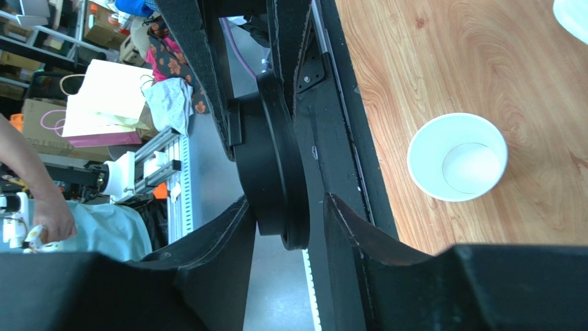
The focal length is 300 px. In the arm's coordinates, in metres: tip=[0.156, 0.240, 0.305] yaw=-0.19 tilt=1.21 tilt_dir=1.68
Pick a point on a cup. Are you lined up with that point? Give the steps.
Cup: at (458, 150)
Where the gripper would land if it went straight down: (437, 217)
Gap right in the image: about 0.033 m
Gap up in the image: about 0.082 m
Image right, in the arm's axes = (cos(yaw), sin(yaw)) = (cos(-0.19), sin(-0.19)) = (0.982, -0.189)
Image up, in the arm's axes = (-sin(yaw), cos(yaw)) = (0.189, 0.982)
Move = gap right * image right + gap up * image up = 0.033 * (0.982, -0.189) + 0.082 * (0.189, 0.982) = (0.048, 0.074) m
Goal = tip + move = (0.156, 0.240) + (0.048, 0.074) = (0.204, 0.314) m
Distance to move = sqrt(0.048^2 + 0.074^2) = 0.088 m
Lined up (within 0.02 m)? 0.088 >= 0.02, so no
